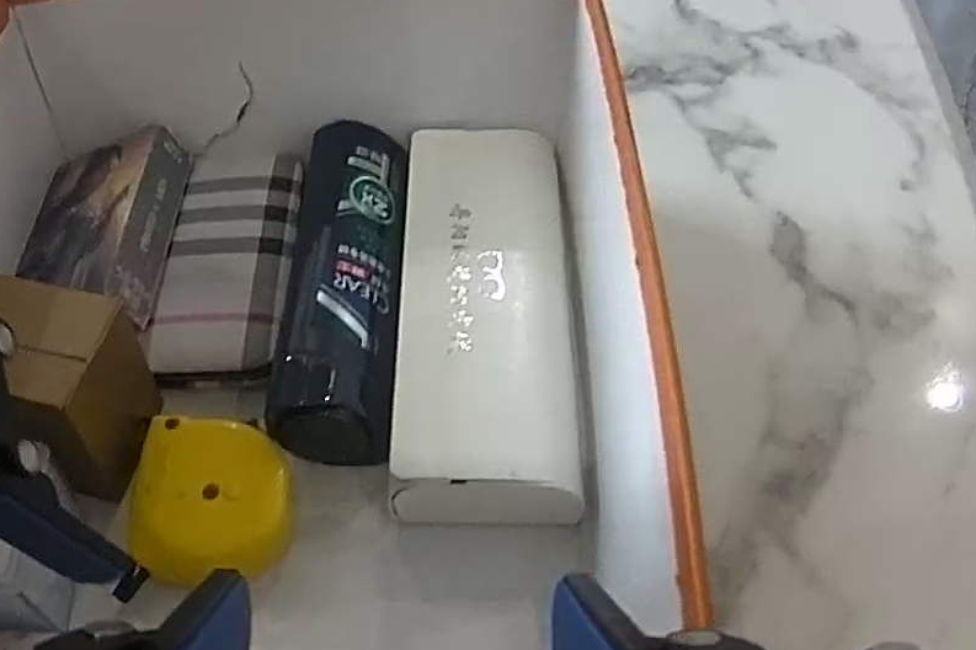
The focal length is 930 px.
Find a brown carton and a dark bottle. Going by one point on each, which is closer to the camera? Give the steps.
Brown carton: at (69, 369), depth ≈ 26.1 cm
Dark bottle: at (346, 296), depth ≈ 30.5 cm
Depths: 26.1 < 30.5
Closer: brown carton
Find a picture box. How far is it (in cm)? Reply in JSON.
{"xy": [106, 222], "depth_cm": 32.2}
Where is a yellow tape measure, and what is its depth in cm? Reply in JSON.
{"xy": [211, 499], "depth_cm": 27.9}
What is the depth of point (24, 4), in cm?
30.8
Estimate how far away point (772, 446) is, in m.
0.305
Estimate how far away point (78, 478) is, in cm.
28.4
